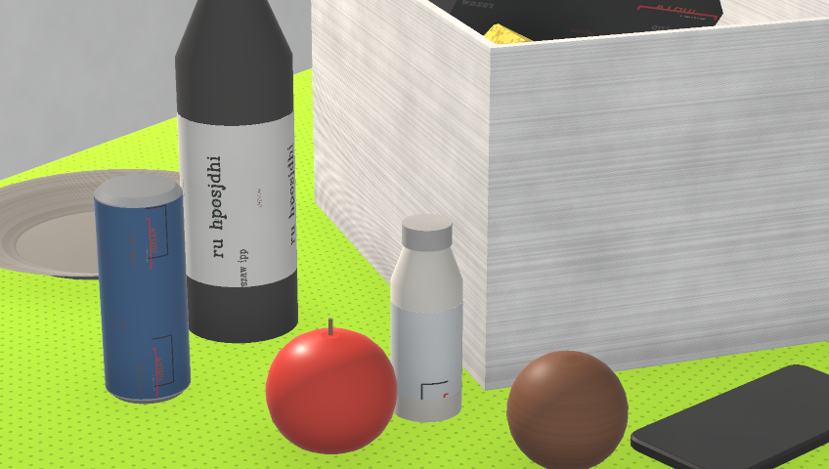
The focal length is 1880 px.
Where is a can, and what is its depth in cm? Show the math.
Position in the image: (143, 287)
Edge pixels: (137, 174), (147, 402)
Size in pixels = sqrt((147 - 137)**2 + (402 - 174)**2) = 228 px
True size ~ 14.0 cm
Distance from the camera = focal length * true size / size in pixels = 1880 * 14.0 / 228 = 115.4 cm
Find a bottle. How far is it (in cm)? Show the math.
Position in the image: (426, 321)
Edge pixels: (426, 214), (426, 421)
Size in pixels = 421 - 214 = 207 px
True size ~ 12.5 cm
Distance from the camera = focal length * true size / size in pixels = 1880 * 12.5 / 207 = 113.5 cm
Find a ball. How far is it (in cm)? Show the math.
Position in the image: (567, 410)
Edge pixels: (506, 409), (628, 409)
Size in pixels = 628 - 506 = 122 px
True size ~ 6.8 cm
Distance from the camera = focal length * true size / size in pixels = 1880 * 6.8 / 122 = 104.8 cm
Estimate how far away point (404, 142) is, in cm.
127.3
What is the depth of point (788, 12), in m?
1.27
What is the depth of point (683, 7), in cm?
130.1
